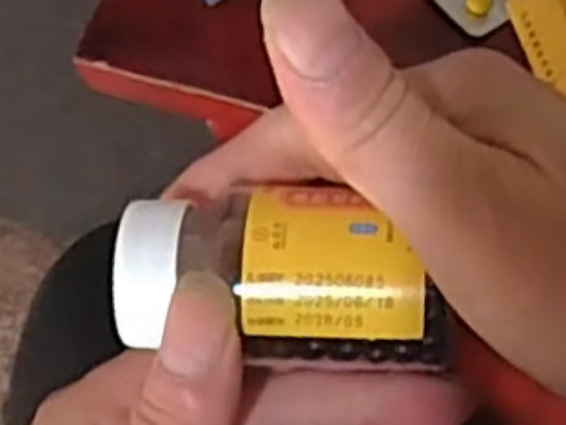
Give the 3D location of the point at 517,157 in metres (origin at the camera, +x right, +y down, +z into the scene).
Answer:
(0.044, -0.010, 0.205)

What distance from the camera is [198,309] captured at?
0.239 meters

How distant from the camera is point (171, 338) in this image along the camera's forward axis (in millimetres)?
240

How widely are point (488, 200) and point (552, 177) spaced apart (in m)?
0.013

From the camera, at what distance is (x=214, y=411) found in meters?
0.236

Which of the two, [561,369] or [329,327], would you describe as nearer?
[561,369]

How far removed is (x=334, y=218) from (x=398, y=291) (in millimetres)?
22

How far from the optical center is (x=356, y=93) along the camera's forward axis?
0.209m

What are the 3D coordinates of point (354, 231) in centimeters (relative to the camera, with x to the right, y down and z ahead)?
(1.6, 0.4, 24.1)

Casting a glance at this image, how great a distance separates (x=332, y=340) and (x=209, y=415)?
0.031 meters

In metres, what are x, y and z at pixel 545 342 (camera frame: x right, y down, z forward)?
(0.049, 0.024, 0.205)

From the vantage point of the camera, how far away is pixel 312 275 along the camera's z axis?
0.239 m

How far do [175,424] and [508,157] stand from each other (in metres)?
0.090

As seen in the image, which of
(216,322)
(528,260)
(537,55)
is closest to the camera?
(528,260)

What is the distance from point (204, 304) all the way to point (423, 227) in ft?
0.184

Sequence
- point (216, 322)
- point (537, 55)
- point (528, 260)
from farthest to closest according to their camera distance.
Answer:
point (537, 55) → point (216, 322) → point (528, 260)

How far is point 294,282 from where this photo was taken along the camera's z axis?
9.41 inches

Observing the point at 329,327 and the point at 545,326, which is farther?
the point at 329,327

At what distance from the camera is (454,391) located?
274 mm

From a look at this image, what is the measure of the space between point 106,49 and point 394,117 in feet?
0.731

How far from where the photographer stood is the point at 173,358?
0.786ft

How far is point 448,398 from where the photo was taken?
0.275 metres

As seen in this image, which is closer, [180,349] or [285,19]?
[285,19]
